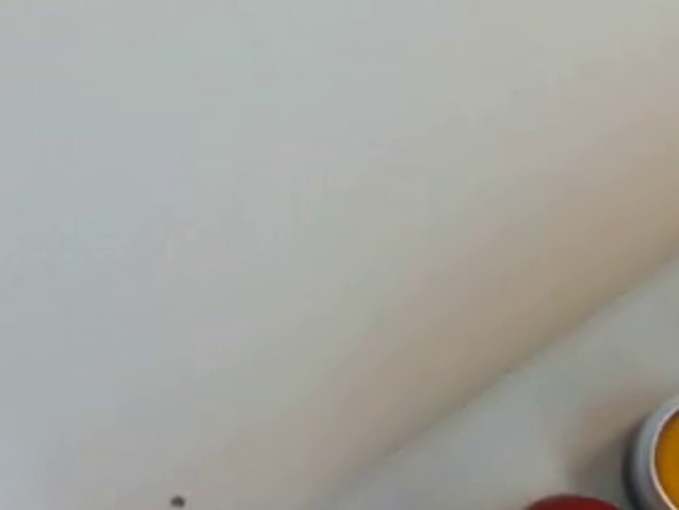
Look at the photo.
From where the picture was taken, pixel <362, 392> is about 13.6 in away.
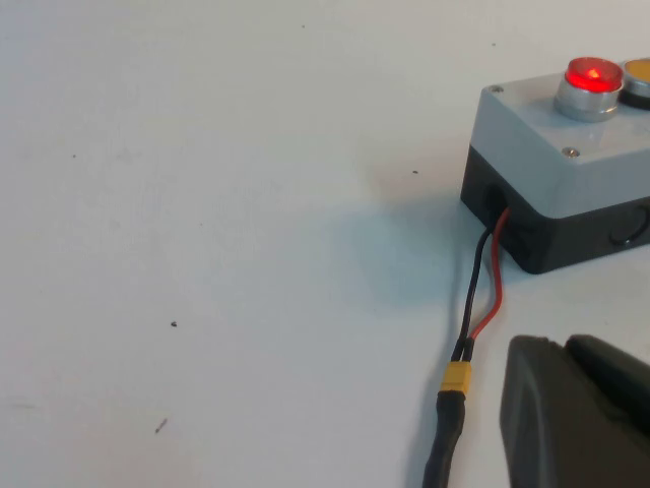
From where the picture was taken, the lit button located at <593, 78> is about 10.7 in away.
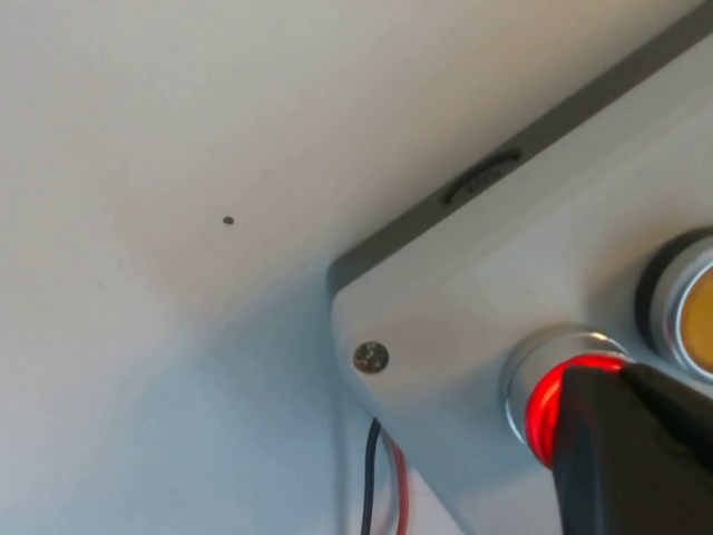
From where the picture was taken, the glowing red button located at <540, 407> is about 4.7 in away.
